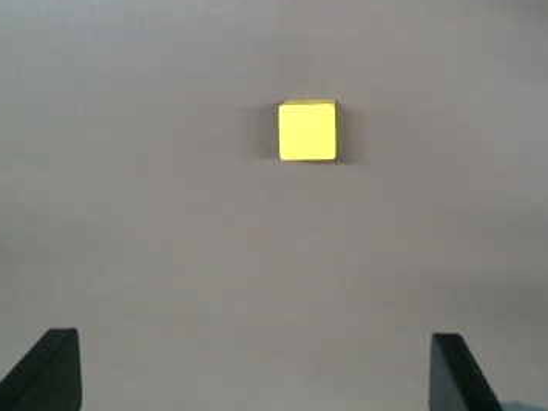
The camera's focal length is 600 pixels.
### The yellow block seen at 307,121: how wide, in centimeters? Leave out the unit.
4.9

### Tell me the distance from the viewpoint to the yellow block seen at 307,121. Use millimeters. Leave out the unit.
531

